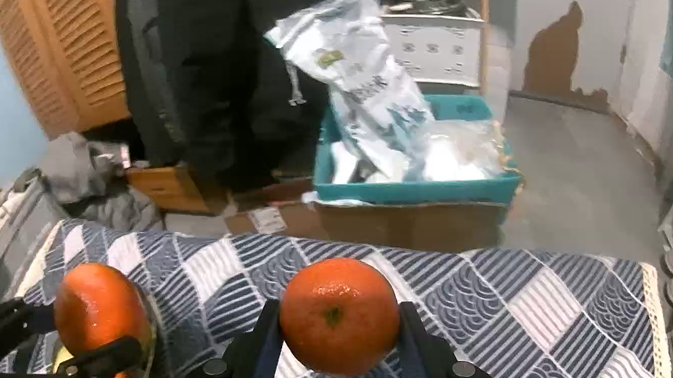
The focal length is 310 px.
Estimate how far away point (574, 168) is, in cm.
94.4
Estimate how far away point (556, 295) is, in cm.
29.2
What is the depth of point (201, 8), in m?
0.401
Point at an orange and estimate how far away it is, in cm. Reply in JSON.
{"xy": [339, 314], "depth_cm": 9.8}
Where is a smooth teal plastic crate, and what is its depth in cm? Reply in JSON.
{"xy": [448, 106], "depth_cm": 61.9}
